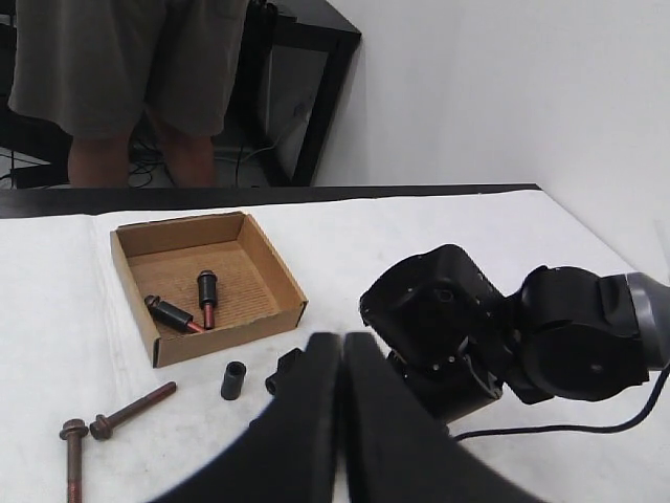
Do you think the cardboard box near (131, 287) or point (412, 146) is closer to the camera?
The cardboard box near (131, 287).
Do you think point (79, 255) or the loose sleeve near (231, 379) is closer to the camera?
The loose sleeve near (231, 379).
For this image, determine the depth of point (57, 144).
67.1 in.
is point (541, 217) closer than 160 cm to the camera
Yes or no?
Yes.
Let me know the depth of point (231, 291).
22.1 in.
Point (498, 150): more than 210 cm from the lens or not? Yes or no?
No.
